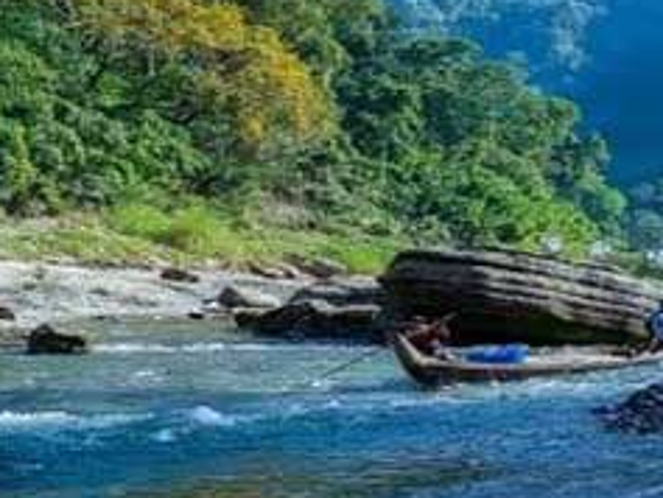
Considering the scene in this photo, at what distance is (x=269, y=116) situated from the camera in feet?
201

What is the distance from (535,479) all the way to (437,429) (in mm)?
3884

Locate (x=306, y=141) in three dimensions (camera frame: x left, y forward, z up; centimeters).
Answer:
(114, 6850, 492)

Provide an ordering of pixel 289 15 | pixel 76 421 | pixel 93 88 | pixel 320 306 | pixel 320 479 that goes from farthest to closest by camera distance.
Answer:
pixel 289 15 > pixel 93 88 > pixel 320 306 > pixel 76 421 > pixel 320 479

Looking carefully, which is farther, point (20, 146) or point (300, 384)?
point (20, 146)

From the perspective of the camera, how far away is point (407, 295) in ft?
90.6

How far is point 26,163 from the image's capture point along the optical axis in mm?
46480

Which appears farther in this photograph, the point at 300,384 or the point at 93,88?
the point at 93,88

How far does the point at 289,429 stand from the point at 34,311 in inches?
694

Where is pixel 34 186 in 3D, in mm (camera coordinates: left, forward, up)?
(9550, 48571, 2022)

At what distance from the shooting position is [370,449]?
1644 centimetres

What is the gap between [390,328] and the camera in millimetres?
27613

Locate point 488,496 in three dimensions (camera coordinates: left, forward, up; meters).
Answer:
(-1.40, 13.28, -2.22)

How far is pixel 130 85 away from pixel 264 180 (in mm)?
8848

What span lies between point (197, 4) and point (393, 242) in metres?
13.6

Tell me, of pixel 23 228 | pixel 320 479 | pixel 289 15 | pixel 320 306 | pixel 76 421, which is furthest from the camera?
pixel 289 15

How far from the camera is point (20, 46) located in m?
55.4

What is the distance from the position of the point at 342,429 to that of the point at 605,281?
1259cm

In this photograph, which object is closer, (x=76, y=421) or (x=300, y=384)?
(x=76, y=421)

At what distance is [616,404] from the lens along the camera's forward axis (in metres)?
20.2

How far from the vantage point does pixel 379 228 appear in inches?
2731

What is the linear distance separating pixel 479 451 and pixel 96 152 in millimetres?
37173

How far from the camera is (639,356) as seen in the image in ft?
89.8
